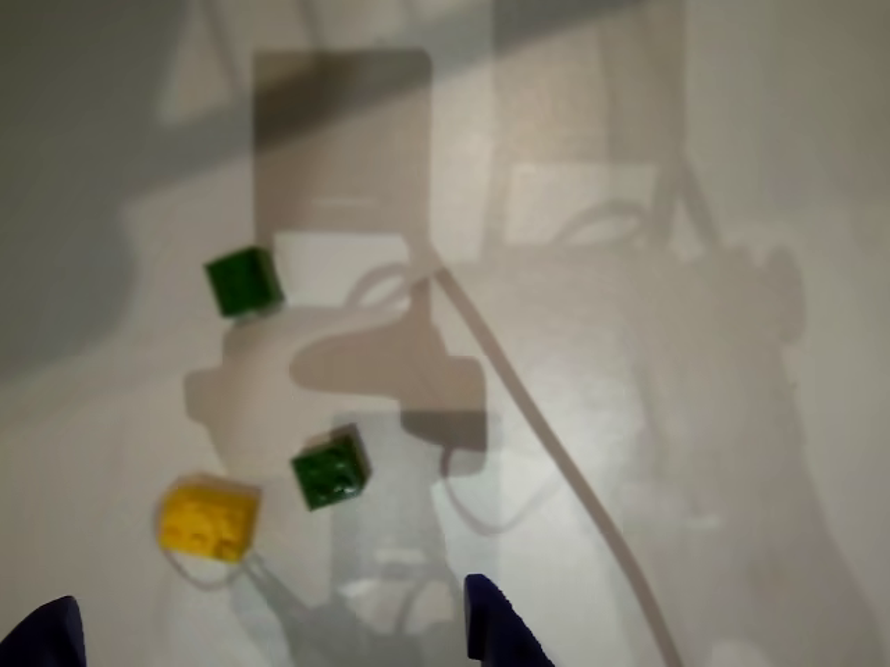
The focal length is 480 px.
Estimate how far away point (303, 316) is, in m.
0.146
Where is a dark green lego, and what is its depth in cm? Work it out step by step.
Pixel: (242, 277)
Opposite edges: (215, 292), (274, 273)
Apparent span = √((274 - 215)² + (292 - 273)²) = 62 px
Actual span ≈ 1.8 cm
Distance = focal length · actual span / apparent span = 480 · 1.8 / 62 = 13.9 cm
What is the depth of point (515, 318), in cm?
13.9
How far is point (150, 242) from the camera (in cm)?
14.9
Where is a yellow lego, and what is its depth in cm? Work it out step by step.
Pixel: (209, 514)
Opposite edges: (161, 507), (254, 527)
Apparent span = √((254 - 161)² + (527 - 507)²) = 95 px
Actual span ≈ 3.1 cm
Distance = focal length · actual span / apparent span = 480 · 3.1 / 95 = 15.7 cm
